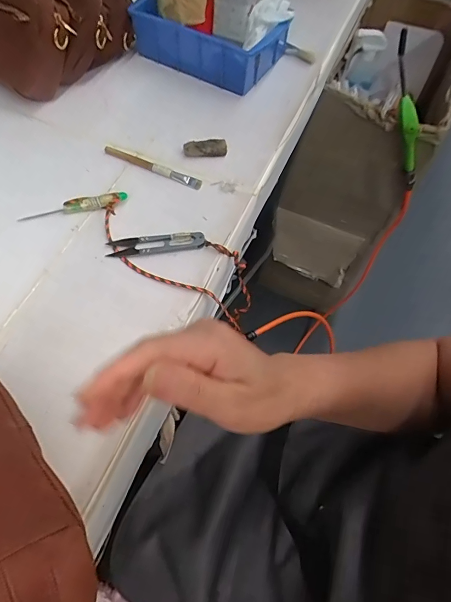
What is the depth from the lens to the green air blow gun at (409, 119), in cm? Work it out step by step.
Opposite edges: (400, 34), (414, 183)
Real size parallel to the image plane ≈ 23.9 cm
Apparent size = √((414 − 400)² + (183 − 34)²) = 150 px
Focal length ≈ 400 px
Depth = focal length × real size / apparent size = 400 × 23.9 / 150 = 63.7 cm
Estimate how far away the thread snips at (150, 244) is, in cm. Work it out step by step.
Opposite edges: (105, 255), (205, 245)
Real size parallel to the image plane ≈ 10.6 cm
Apparent size = √((205 − 105)² + (255 − 245)²) = 100 px
Depth = focal length × real size / apparent size = 400 × 10.6 / 100 = 42.4 cm
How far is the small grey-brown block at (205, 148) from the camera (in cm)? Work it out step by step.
Opposite edges: (182, 149), (227, 148)
Real size parallel to the image plane ≈ 5.5 cm
Apparent size = √((227 − 182)² + (149 − 148)²) = 45 px
Depth = focal length × real size / apparent size = 400 × 5.5 / 45 = 48.9 cm
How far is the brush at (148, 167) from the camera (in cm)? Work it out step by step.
Opposite edges: (105, 147), (201, 186)
Real size parallel to the image plane ≈ 12.3 cm
Apparent size = √((201 − 105)² + (186 − 147)²) = 104 px
Depth = focal length × real size / apparent size = 400 × 12.3 / 104 = 47.3 cm
